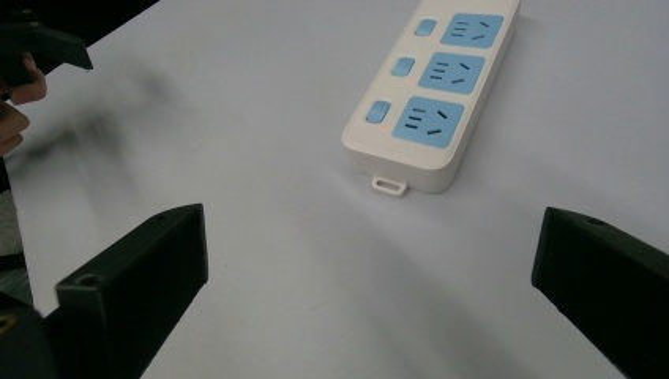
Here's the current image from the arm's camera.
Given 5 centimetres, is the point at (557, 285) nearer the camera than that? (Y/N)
N.
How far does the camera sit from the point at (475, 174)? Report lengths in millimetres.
210 millimetres.
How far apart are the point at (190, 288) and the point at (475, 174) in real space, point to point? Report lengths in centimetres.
18.0 centimetres.
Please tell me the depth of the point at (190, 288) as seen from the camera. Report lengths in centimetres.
8.3 centimetres.
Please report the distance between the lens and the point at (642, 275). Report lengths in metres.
0.064 metres.
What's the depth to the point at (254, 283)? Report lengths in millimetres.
216 millimetres.
